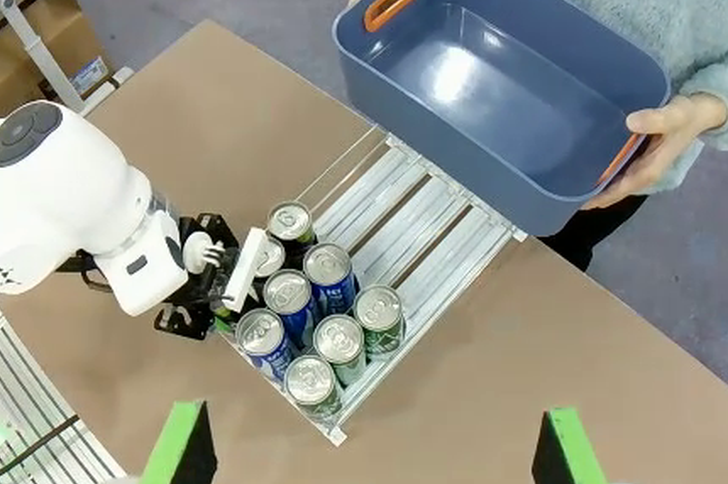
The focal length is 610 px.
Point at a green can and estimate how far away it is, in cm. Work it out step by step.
Location: (378, 307)
Edge pixels: (363, 326), (404, 315)
Size in pixels = sqrt((404 - 363)^2 + (326 - 315)^2) = 42 px
Actual size ≈ 4.4 cm
Distance from the camera = focal length * actual size / size in pixels = 610 * 4.4 / 42 = 63.9 cm
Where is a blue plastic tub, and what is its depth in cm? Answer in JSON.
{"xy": [469, 61], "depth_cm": 66.0}
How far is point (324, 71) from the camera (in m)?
2.066
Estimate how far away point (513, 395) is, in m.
0.723
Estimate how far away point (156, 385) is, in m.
0.756
